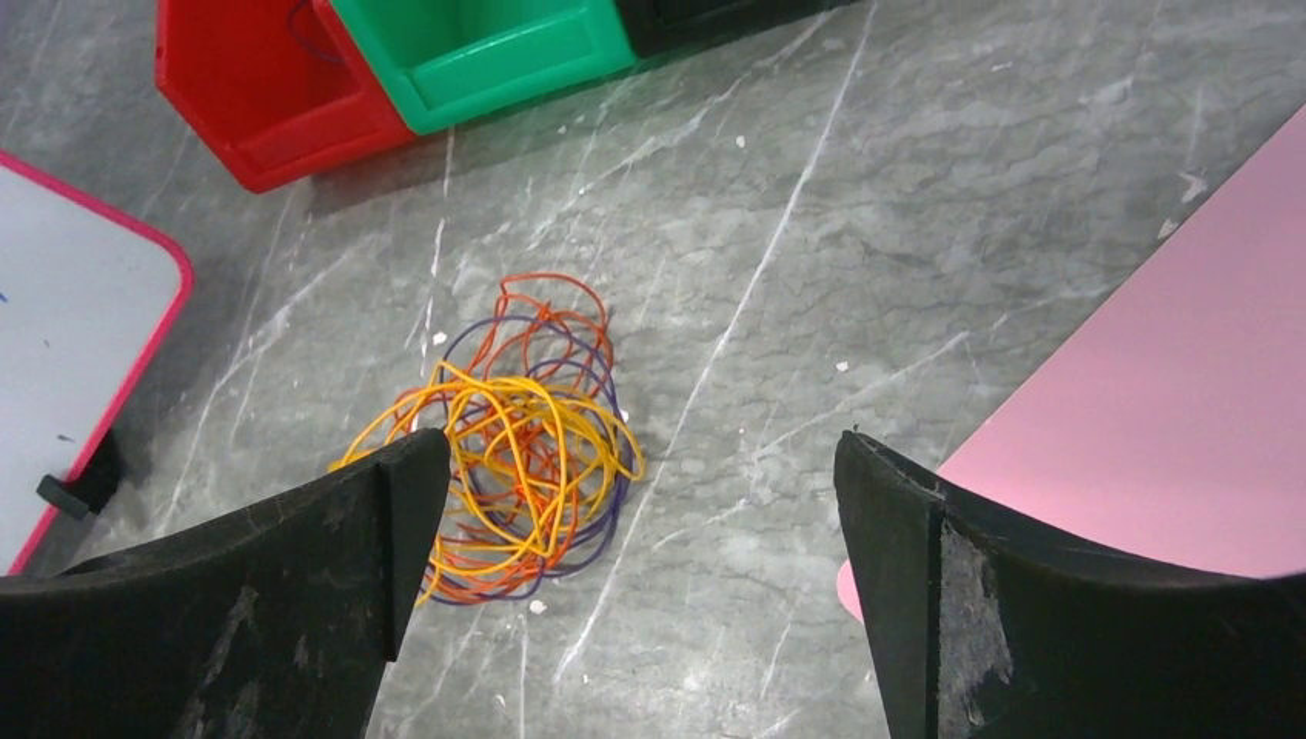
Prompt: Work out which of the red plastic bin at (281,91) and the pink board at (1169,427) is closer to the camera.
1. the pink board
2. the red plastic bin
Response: 1.

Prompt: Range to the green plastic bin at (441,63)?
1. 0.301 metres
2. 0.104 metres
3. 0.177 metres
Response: 1.

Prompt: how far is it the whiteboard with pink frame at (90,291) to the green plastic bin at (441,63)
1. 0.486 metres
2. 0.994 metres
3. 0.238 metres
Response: 3.

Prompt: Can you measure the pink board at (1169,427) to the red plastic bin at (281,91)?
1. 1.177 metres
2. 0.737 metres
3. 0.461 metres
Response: 3.

